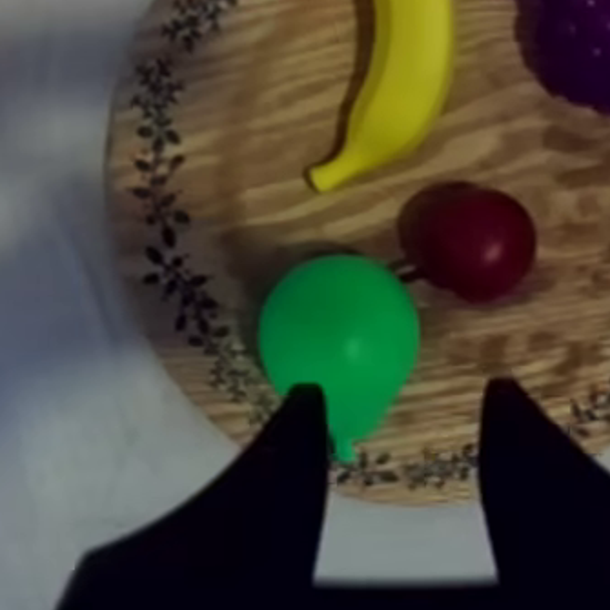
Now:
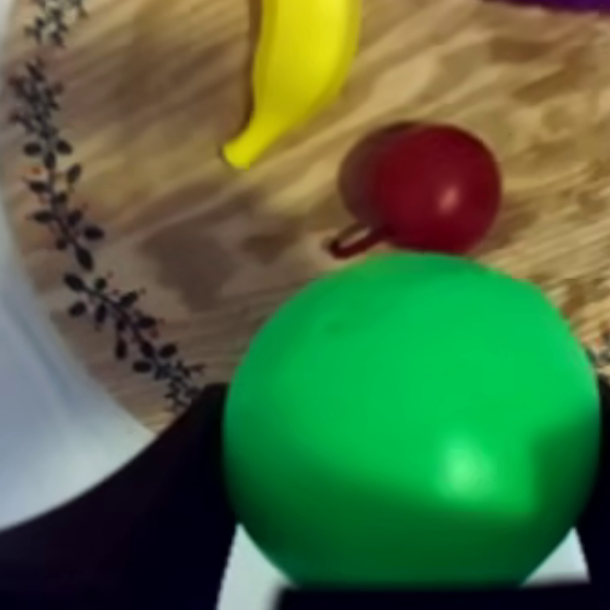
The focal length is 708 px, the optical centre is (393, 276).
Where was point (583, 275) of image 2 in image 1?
[583, 341]
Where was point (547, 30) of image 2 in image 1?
[594, 128]
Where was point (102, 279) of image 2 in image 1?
[179, 258]
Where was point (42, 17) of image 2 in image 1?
[180, 21]
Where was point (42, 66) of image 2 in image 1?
[170, 63]
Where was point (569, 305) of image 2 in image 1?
[566, 363]
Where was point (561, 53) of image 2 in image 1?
[602, 151]
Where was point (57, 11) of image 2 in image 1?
[193, 19]
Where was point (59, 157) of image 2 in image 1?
[166, 144]
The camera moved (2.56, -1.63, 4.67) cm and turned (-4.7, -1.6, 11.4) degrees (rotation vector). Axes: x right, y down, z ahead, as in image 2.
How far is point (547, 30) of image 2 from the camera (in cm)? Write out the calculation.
Same point in image 1: (594, 128)
Lens distortion: too large to triangulate
Depth ≈ 28.8 cm
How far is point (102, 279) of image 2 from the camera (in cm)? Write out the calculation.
Same point in image 1: (179, 258)
Lens distortion: too large to triangulate
Depth ≈ 26.5 cm
